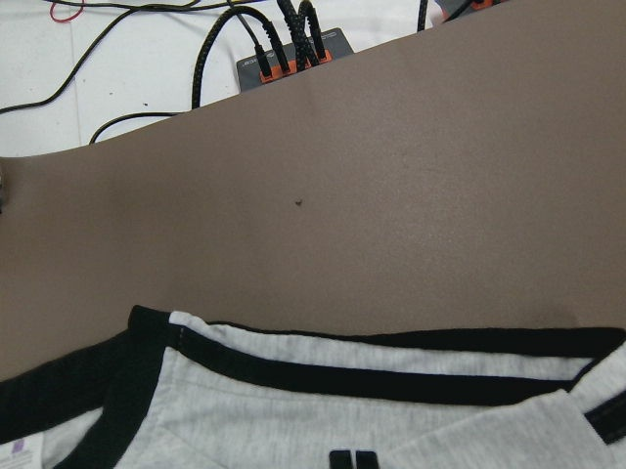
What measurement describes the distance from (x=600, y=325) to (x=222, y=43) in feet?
1.236

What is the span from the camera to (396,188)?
0.741ft

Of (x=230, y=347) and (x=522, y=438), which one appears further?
(x=230, y=347)

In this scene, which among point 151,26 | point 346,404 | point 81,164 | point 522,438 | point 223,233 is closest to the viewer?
point 522,438

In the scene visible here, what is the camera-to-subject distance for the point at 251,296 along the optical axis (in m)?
0.217

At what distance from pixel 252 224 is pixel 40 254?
0.118 m

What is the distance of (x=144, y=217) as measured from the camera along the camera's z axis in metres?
0.242

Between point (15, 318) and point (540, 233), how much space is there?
26.2 cm

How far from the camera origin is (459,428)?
0.172 m

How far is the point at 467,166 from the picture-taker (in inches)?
8.84

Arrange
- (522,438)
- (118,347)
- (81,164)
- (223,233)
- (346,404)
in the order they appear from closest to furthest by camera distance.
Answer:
(522,438) → (346,404) → (118,347) → (223,233) → (81,164)

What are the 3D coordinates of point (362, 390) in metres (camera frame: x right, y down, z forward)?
(0.020, 0.066, 0.188)

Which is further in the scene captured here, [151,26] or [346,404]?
[151,26]

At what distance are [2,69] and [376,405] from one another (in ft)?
1.639

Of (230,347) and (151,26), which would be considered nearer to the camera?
(230,347)

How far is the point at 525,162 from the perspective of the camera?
22.0cm

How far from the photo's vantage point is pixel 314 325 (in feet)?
0.679

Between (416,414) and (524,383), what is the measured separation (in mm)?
45

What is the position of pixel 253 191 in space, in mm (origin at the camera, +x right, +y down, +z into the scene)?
(-32, -22, 238)

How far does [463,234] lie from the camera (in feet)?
0.695

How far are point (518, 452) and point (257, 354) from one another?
107 millimetres

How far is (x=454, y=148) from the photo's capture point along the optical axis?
0.229m

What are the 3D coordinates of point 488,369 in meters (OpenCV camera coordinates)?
(0.071, 0.056, 0.184)
